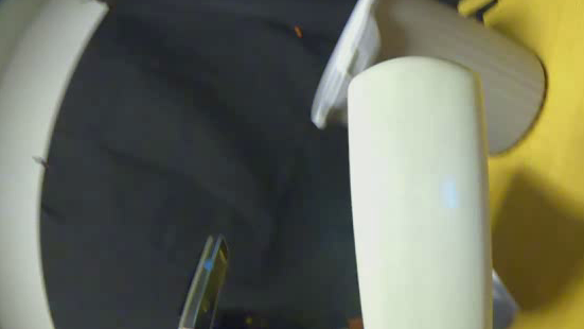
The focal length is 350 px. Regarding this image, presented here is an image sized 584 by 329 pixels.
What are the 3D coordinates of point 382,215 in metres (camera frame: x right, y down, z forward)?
(0.022, 0.014, 0.080)

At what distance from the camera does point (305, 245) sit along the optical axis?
0.875m

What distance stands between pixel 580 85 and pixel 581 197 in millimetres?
159

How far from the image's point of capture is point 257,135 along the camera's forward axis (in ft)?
2.939

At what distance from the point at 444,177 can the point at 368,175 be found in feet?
0.062

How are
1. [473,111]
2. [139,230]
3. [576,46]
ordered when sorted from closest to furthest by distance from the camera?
[473,111], [576,46], [139,230]

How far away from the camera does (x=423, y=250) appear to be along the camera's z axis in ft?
0.244

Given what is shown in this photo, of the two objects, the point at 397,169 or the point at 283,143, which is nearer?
the point at 397,169

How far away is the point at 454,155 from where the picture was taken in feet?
0.242

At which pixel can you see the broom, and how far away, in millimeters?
(422, 231), 75 millimeters

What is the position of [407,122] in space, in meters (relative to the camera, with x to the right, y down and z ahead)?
(0.027, -0.012, 0.078)

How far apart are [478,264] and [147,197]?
91.7 centimetres

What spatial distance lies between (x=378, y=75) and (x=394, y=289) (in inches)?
2.45

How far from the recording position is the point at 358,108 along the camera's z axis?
8.8cm

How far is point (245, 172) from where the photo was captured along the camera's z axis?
88.4cm

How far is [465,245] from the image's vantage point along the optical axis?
7.1 centimetres

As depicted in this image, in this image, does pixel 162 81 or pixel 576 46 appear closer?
pixel 576 46

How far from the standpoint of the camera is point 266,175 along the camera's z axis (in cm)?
88.9
